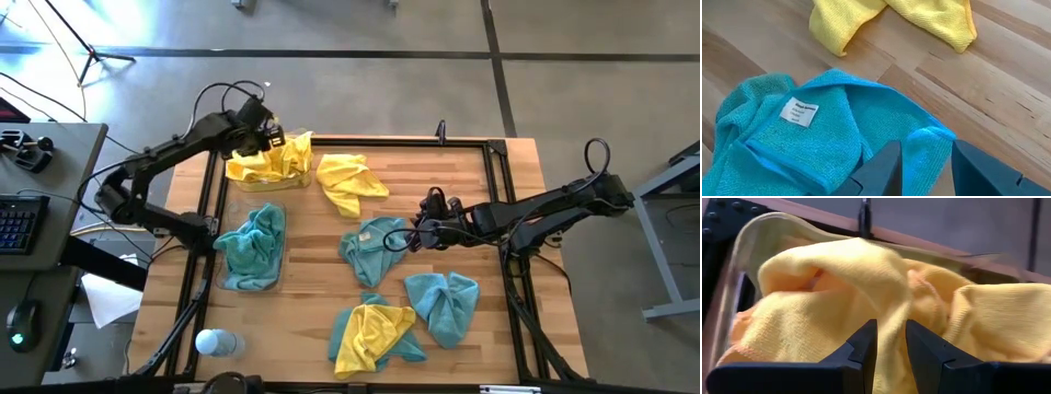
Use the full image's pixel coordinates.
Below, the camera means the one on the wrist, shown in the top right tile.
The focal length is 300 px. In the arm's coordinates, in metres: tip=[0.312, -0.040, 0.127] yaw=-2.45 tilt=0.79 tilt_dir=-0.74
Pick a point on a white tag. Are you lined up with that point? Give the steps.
White tag: pixel (795, 111)
Going straight down, the gripper lands at: (941, 195)
Error right in the image ≈ -0.121 m
Error up in the image ≈ 0.068 m
Image right, in the arm's axes = (cos(yaw), sin(yaw)) = (cos(-2.45), sin(-2.45)) = (-0.770, -0.638)
Image up, in the arm's axes = (-sin(yaw), cos(yaw)) = (0.638, -0.770)
Move = error right × image right + error up × image up = -0.121 × (-0.770, -0.638) + 0.068 × (0.638, -0.770) = (0.137, 0.025) m
Goal = tip + move = (0.312, -0.040) + (0.137, 0.025) = (0.449, -0.015) m
Length of the move = √(0.137² + 0.025²) = 0.139 m
Lined up (within 0.02 m)? 0.139 ≥ 0.02, so no
